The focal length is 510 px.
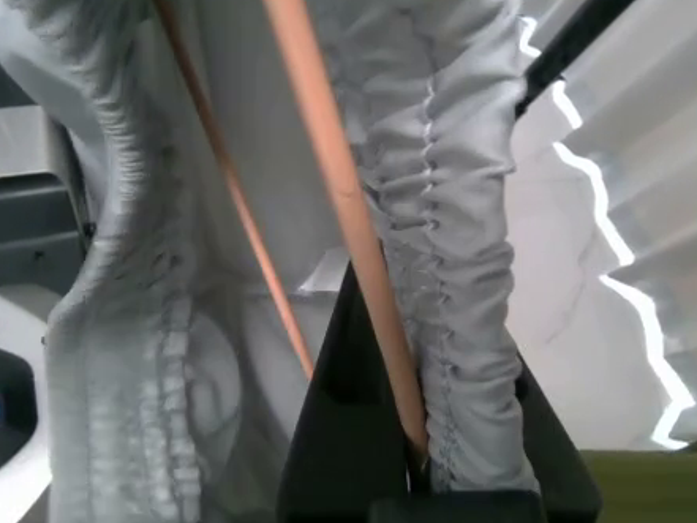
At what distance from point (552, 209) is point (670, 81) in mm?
418

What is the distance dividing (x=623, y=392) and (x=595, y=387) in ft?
0.286

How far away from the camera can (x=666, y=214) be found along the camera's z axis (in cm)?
129.4

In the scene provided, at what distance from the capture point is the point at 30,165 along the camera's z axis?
1.038 feet

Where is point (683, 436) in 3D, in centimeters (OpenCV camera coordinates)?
(81.7, 42.8, 121.2)

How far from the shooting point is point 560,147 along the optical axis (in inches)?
59.37

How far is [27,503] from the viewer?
267mm

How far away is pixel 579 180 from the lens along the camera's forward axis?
1.485 meters

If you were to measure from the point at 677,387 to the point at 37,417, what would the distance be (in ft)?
4.775

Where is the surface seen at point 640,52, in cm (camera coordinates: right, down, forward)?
(77.2, -55.1, 131.4)

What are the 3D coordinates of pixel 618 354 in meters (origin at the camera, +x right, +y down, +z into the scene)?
(0.700, 0.241, 1.297)

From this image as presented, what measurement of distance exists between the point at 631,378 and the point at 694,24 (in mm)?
863

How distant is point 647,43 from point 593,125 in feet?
0.781

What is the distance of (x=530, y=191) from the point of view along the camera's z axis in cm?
142.3

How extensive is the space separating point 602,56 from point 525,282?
2.312ft

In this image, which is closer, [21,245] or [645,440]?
[21,245]

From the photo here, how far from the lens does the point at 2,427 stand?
0.284 metres

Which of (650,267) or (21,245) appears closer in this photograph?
(21,245)

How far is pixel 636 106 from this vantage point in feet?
4.316

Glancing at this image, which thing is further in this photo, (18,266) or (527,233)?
(527,233)

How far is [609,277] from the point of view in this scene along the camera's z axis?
137.6 cm

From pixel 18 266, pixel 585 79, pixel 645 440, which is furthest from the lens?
pixel 585 79

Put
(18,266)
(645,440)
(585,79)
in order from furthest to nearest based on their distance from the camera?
(585,79) → (645,440) → (18,266)
